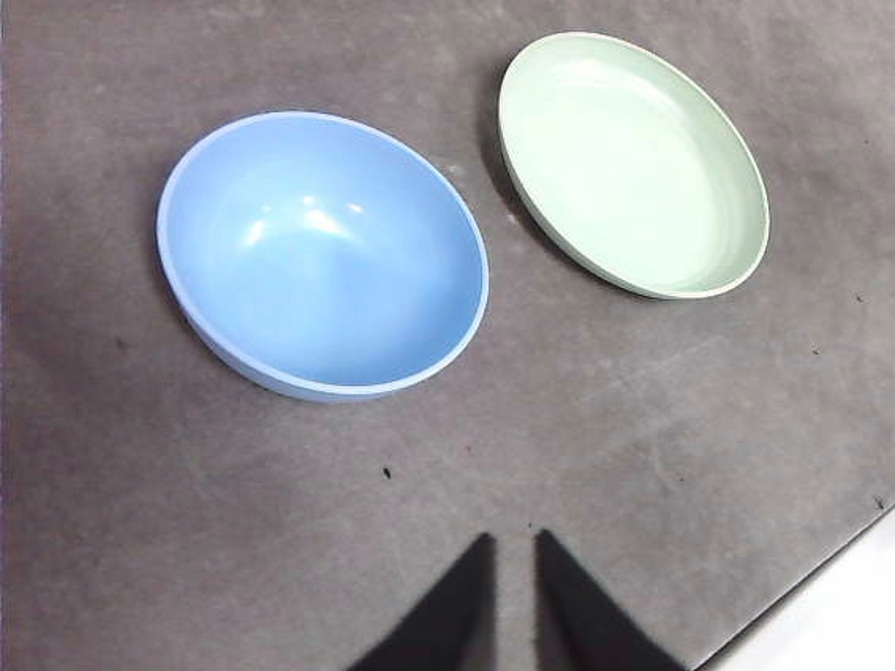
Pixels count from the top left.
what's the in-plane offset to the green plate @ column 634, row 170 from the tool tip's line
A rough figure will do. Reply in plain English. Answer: Move 8 cm right and 3 cm up.
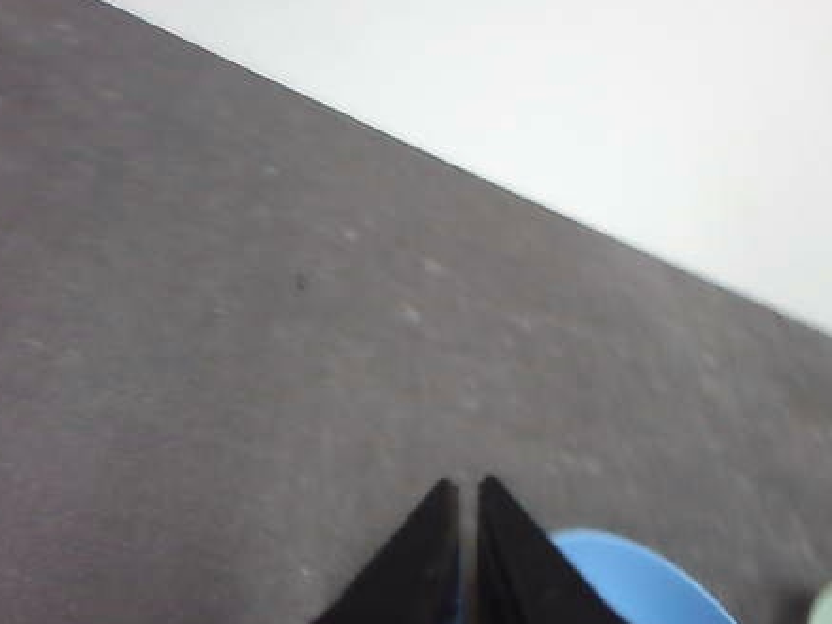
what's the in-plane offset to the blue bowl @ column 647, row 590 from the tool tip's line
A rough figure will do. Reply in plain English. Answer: Move 8 cm right and 20 cm down.
